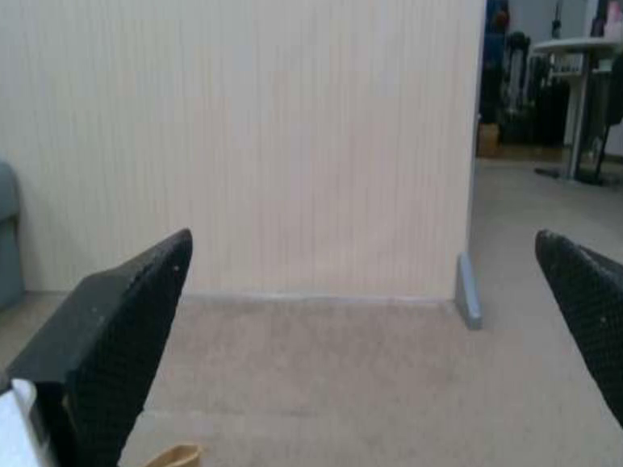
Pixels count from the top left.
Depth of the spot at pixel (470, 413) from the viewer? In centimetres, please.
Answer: About 70.9 cm
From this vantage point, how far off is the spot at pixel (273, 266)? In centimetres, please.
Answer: About 110.7 cm
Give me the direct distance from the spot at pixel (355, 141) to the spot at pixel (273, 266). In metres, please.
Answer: About 0.344 m
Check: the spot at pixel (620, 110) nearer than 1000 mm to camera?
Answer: No
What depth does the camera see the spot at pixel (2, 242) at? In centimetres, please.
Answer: About 104.9 cm
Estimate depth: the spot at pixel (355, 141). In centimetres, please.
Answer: About 101.6 cm
